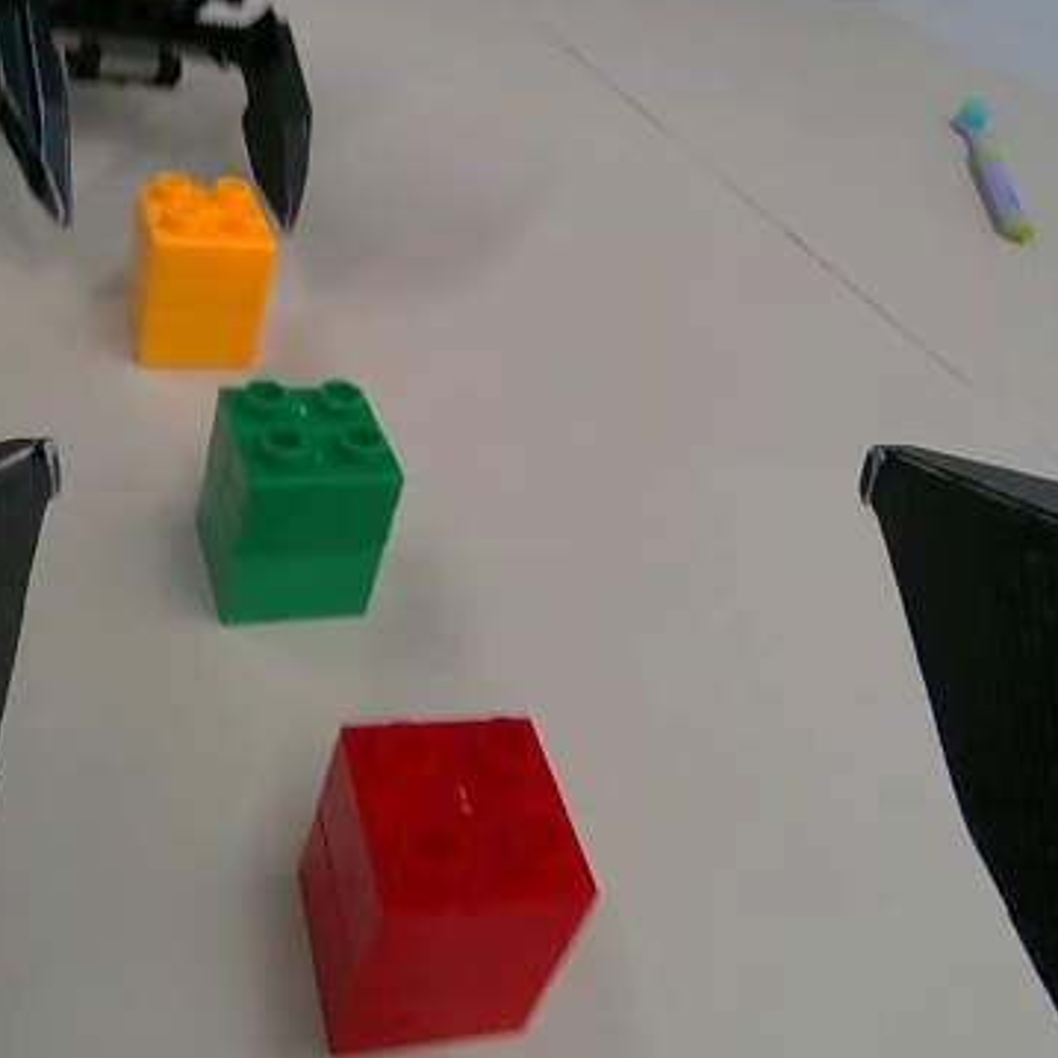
Reading across the image the way English is read, which one comes later, the red cube at pixel (449, 891) or the yellow-orange cube at pixel (201, 237)?
the red cube
If I stand where the camera is, which way do I move my hand to go from the yellow-orange cube at pixel (201, 237) to the red cube at pixel (449, 891), left or right?
right
Moving your eyes downward from the top of the picture, which do you hit first: the red cube at pixel (449, 891) or the yellow-orange cube at pixel (201, 237)?
the yellow-orange cube
Suppose both were swapped for identical balls at the same spots. Which ball would appear larger, the red cube at pixel (449, 891) or the yellow-orange cube at pixel (201, 237)?
the red cube
